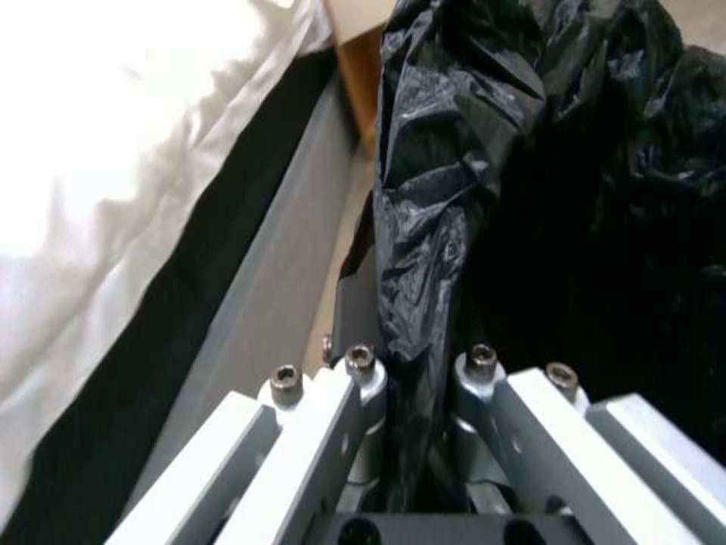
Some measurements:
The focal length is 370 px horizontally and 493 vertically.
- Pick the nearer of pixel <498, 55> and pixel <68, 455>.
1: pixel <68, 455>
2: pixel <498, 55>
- 2
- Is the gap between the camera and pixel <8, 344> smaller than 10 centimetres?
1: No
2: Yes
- 1
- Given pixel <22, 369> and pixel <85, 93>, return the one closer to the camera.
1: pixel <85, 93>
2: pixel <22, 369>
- 2
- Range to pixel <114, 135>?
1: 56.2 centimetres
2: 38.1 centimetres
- 2
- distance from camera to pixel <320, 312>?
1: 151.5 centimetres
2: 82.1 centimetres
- 2
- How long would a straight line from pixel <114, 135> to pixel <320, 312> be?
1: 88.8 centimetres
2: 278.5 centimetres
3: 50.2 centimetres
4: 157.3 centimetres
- 3
